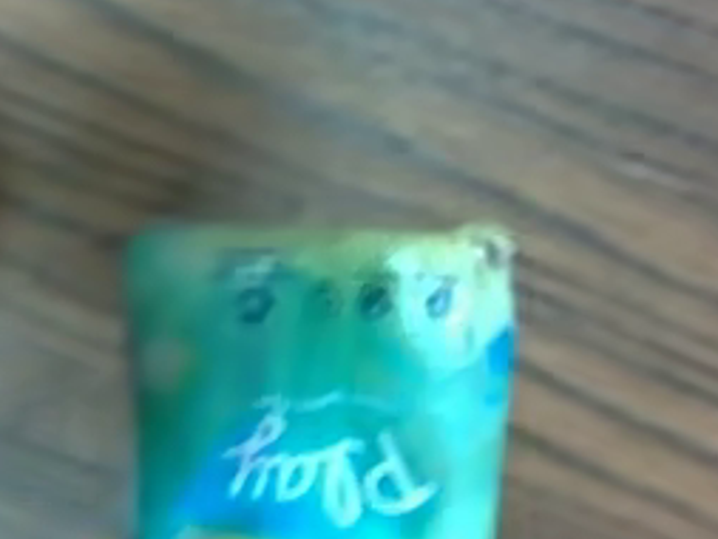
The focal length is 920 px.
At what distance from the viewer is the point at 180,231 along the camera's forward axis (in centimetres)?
13.9

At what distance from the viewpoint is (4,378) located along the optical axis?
138 millimetres

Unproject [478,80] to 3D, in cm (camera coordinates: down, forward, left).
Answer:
(-2.9, 14.6, -1.7)

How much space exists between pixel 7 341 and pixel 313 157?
5.6cm

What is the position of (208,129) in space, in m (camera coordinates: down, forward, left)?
(-0.021, 0.139, 0.023)

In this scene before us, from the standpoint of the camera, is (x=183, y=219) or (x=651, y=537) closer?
(x=183, y=219)

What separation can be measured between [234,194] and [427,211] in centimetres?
3.0

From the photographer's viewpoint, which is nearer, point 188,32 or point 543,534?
point 188,32

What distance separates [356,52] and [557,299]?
0.164ft

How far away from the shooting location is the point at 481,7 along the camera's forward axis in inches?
5.70

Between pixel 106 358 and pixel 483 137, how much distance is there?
68 millimetres

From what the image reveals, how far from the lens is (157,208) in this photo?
0.456 feet

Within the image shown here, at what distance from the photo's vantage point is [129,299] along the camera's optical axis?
0.453 feet

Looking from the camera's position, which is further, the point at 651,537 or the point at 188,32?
the point at 651,537

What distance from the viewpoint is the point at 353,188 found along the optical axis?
0.474 feet

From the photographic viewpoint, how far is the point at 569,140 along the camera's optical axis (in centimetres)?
15.0

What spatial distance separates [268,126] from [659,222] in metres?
0.063

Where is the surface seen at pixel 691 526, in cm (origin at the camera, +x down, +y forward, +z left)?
(4.2, 16.2, -5.3)

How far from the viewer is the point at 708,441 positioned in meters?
0.160

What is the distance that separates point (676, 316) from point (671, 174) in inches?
0.88

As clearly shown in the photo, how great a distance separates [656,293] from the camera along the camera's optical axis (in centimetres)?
15.6
